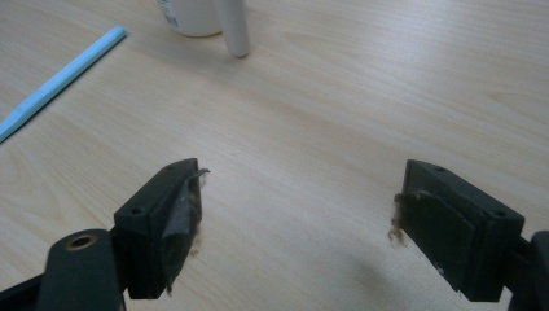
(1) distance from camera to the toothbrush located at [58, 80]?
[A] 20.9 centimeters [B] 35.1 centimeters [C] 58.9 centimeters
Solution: A
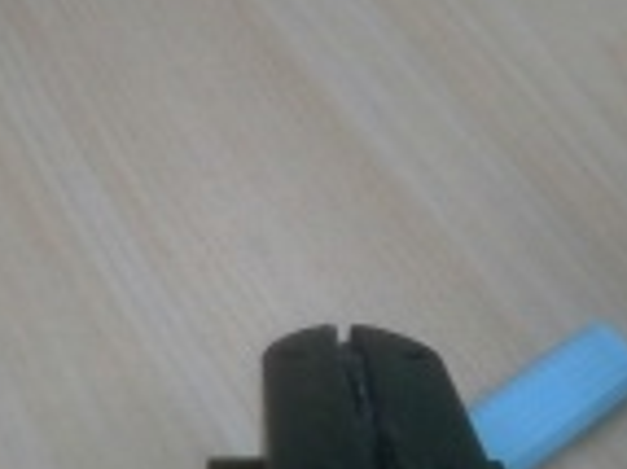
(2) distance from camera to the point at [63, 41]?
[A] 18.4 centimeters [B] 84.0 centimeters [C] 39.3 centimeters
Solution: A
